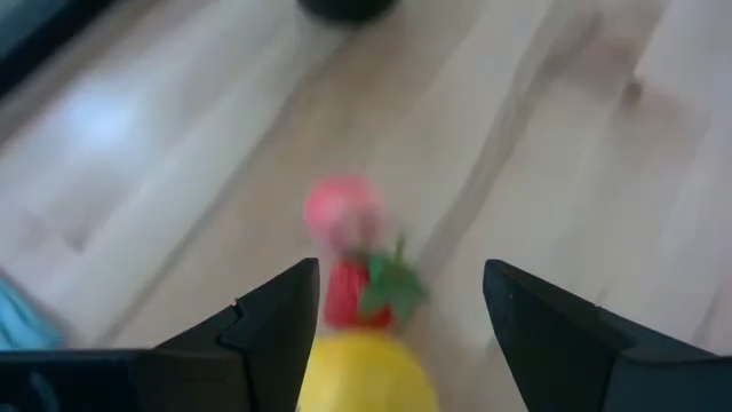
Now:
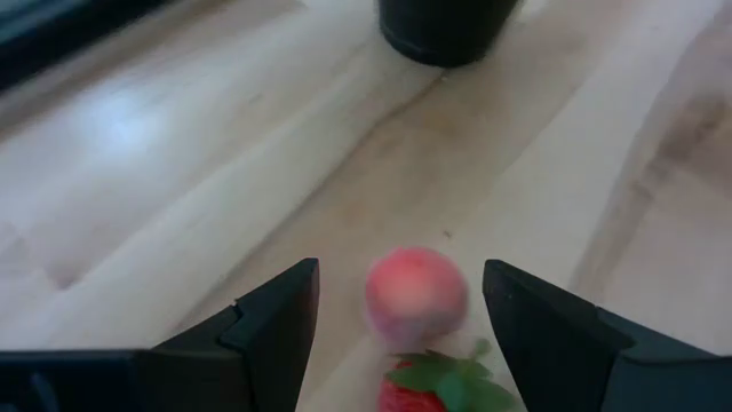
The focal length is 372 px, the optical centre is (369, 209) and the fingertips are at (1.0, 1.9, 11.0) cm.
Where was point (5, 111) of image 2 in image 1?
[7, 115]
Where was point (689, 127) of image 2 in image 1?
[566, 45]
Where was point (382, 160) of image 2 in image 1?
[309, 112]
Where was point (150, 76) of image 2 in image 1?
[121, 65]
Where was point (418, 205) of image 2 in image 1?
[339, 144]
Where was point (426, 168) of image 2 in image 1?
[344, 114]
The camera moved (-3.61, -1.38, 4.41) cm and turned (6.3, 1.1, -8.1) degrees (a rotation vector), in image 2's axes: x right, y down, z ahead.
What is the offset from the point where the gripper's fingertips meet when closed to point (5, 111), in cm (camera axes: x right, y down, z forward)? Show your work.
In image 1: (7, 115)
Lens distortion: small
With the camera's turn undone = (7, 115) rotated by (-6.3, -1.1, 8.1) degrees = (18, 107)
Shift in x = 18 - 5 = 13 px
Pixels from centre = 18 - 369 = -351 px
Depth = (focal length * move right - pixels from centre * move ahead) / shift = (372 * (-3.61) - (-351) * 4.41) / 13 = (-1342.92 - (-1547.91)) / 13 = 204.99 / 13 = 15.8 cm
Right of the camera ~ -15.7 cm
Down from the camera ~ -4.2 cm
From the fingertips = (right, down, depth) - fingertips = (-15.7, -4.2, 15.8) - (1.0, 1.9, 11.0) = (-16.7, -6.1, 4.8) cm
Is that point where the fingertips would close? no
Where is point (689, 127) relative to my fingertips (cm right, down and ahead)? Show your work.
In image 1: (566, 45)
Lens distortion: small
With the camera's turn undone = (566, 45) rotated by (-6.3, -1.1, 8.1) degrees = (567, 120)
Shift in x = 567 - 689 = -122 px
Pixels from centre = 567 - 369 = 198 px
Depth = (focal length * move right - pixels from centre * move ahead) / shift = (372 * (-3.61) - 198 * 4.41) / (-122) = (-1342.92 - 873.18) / (-122) = -2216.1 / (-122) = 18.2 cm
Right of the camera ~ 15.9 cm
Down from the camera ~ -4.1 cm
From the fingertips = (right, down, depth) - fingertips = (15.9, -4.1, 18.2) - (1.0, 1.9, 11.0) = (14.9, -6.0, 7.2) cm
Is that point where the fingertips would close? no
